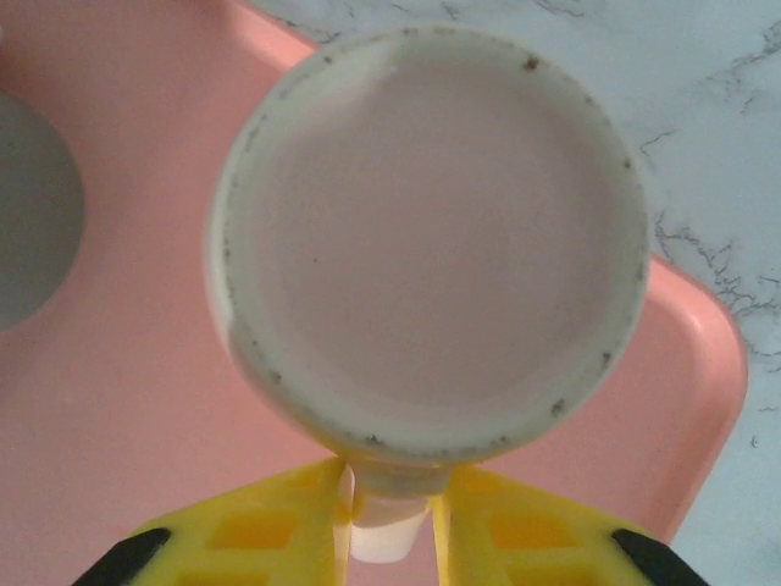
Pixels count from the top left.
Q1. depth relative to the camera, the pink tray seen at column 131, row 421 vs the white mug: farther or closer?
A1. Farther

Q2. With the white mug as the goal, is the required motion of the pink tray seen at column 131, row 421 to the left or to the right in the image?
A2. Right

Q3. Is the white mug wider than what fits between fingers that open to 0.09 meters?
A3. No

Q4. Where is the pink tray seen at column 131, row 421 vertically in the frame compared to the white mug, up or down?
A4. Down

